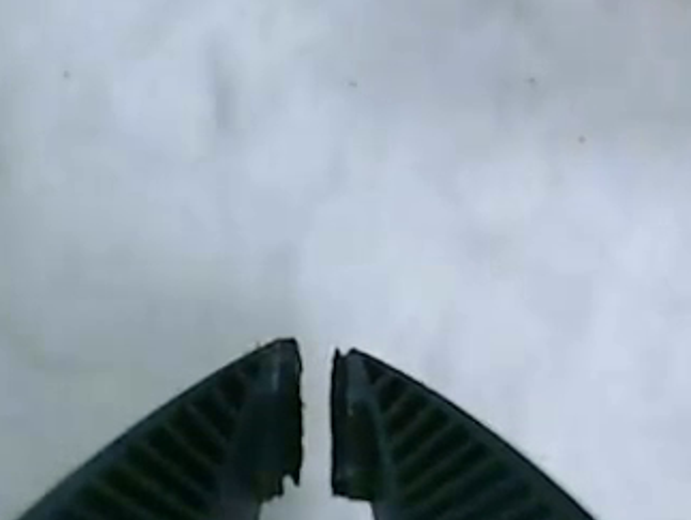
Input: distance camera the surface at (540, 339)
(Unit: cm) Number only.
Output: 17.2
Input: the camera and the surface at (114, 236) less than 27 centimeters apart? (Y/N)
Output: Y
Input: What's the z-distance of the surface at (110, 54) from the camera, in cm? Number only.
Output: 17.6
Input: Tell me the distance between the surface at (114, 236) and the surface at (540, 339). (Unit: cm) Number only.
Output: 7.8
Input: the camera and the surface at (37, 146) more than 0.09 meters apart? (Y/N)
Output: Y
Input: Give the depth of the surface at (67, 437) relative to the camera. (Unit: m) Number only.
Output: 0.168
